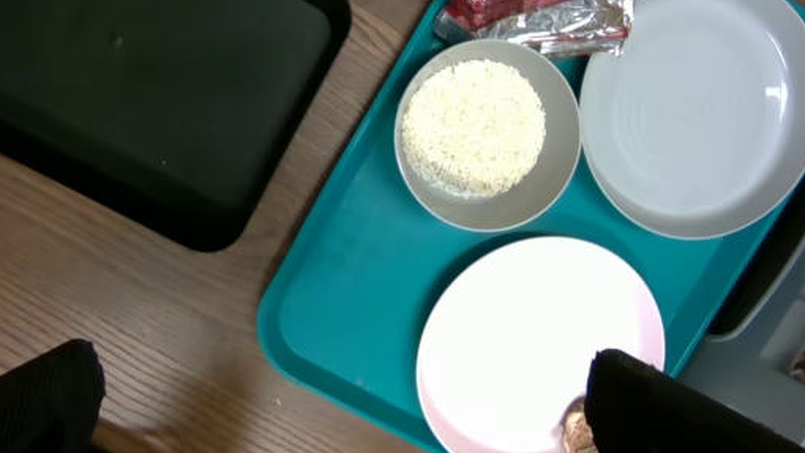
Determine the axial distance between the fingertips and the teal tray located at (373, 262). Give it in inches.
That'd be 9.4in.
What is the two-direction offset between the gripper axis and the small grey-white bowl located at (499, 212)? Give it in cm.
Go 10.7cm to the right and 9.9cm down.
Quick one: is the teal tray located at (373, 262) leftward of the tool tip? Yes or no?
no
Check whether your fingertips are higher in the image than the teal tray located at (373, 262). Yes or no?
No.
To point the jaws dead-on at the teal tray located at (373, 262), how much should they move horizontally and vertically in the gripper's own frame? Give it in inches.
Shift 0.8in to the right and 5.5in down.
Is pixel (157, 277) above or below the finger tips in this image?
In the image, pixel (157, 277) is above the finger tips.
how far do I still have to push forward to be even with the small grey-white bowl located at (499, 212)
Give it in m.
0.240m.
